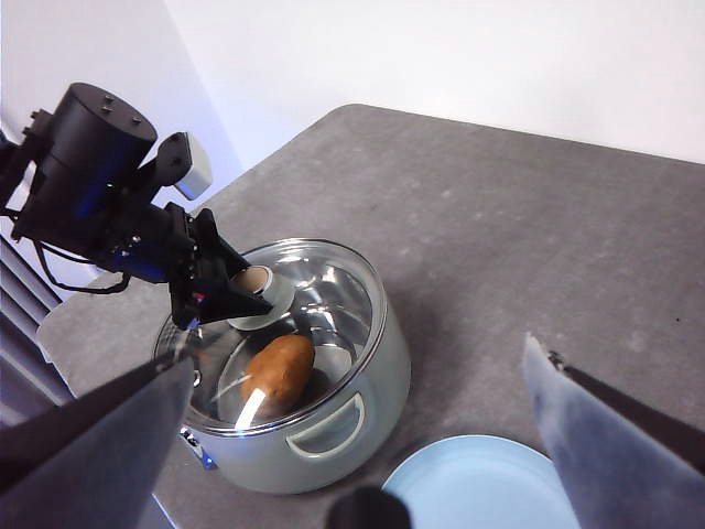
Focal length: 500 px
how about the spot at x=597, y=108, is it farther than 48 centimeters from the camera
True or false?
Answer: True
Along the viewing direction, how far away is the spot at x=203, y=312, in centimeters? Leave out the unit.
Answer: 43.3
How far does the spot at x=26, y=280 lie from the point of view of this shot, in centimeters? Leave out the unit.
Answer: 143.6
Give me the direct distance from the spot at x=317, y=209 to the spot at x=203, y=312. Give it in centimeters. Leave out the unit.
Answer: 44.1
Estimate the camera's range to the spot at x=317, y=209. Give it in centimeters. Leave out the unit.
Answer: 84.8
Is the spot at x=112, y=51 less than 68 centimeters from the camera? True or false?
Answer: False
